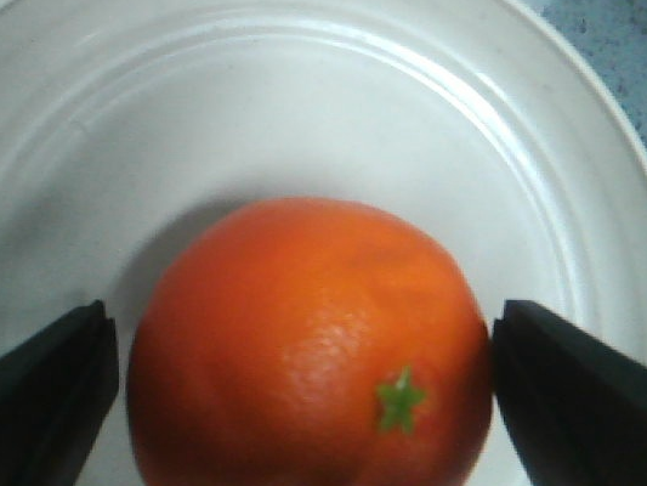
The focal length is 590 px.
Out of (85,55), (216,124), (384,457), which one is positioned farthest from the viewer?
(216,124)

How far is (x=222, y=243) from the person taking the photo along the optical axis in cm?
10.6

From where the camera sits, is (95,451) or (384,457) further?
(95,451)

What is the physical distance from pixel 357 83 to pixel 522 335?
0.091 meters

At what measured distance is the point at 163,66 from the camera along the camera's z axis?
0.146 m

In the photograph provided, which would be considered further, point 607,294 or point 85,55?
point 607,294

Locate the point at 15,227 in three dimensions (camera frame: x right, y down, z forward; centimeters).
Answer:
(-7.1, -0.4, 13.7)

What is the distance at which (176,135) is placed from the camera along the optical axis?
15.1 cm

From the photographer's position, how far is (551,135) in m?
0.170

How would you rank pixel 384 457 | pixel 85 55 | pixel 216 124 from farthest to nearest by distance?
pixel 216 124 → pixel 85 55 → pixel 384 457

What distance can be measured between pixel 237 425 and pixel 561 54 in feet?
0.422

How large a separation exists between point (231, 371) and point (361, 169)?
85mm

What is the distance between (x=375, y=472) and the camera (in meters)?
0.095

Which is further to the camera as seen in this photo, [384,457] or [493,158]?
[493,158]

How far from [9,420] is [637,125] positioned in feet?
0.660

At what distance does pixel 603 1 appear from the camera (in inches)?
8.02

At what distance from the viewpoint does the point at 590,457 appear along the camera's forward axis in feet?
0.267

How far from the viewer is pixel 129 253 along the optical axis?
144 millimetres

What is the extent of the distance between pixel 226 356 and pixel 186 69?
0.085 m

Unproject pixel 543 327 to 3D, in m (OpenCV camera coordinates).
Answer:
(0.034, 0.013, 0.094)

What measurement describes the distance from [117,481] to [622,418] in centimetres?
11.1

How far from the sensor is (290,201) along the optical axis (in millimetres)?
115

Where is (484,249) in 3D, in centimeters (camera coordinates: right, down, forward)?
(4.7, 0.2, 17.4)
